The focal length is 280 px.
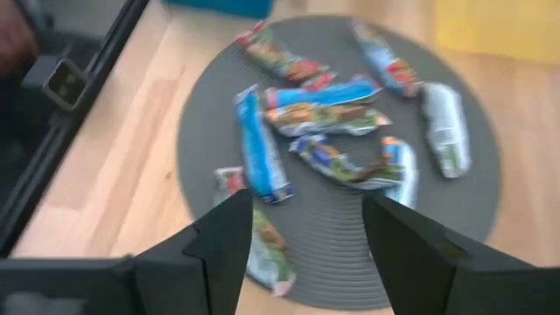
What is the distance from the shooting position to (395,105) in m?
0.350

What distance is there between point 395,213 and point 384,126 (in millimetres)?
280

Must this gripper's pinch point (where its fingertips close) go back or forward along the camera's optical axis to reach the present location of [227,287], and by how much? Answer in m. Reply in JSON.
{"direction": "back", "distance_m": 0.033}

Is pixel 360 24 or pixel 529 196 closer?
pixel 529 196

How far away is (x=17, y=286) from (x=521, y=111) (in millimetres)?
472

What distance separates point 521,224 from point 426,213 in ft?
0.335

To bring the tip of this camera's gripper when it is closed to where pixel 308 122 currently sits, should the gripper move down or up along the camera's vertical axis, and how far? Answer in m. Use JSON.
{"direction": "up", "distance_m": 0.056}

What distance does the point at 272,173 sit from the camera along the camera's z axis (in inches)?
11.45

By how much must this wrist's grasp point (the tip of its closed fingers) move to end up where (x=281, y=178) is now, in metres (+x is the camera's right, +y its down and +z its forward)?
(-0.008, 0.002, 0.184)

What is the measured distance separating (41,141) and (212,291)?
1.144 ft

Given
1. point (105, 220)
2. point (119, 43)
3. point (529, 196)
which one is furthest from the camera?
point (119, 43)

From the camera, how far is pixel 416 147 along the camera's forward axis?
1.079ft

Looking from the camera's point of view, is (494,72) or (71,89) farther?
(494,72)

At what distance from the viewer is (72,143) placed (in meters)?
0.314

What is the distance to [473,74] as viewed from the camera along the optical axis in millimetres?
373

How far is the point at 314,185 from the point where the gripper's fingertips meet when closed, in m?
0.199

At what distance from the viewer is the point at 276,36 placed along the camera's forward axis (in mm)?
383

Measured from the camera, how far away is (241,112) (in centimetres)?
31.9

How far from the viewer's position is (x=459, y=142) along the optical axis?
12.03 inches

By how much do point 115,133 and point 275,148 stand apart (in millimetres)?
182

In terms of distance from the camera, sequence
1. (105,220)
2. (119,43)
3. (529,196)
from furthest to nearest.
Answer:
(119,43) > (529,196) > (105,220)

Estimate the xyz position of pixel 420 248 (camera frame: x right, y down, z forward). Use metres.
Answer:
(0.033, 0.021, 0.066)

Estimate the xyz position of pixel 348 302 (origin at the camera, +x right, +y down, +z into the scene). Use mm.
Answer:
(65, 135, 263)

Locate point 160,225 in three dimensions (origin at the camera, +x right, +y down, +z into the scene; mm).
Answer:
(-119, 68, 284)

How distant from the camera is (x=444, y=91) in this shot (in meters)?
0.328

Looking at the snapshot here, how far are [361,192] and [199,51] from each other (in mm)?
273

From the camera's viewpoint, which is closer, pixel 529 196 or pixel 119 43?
pixel 529 196
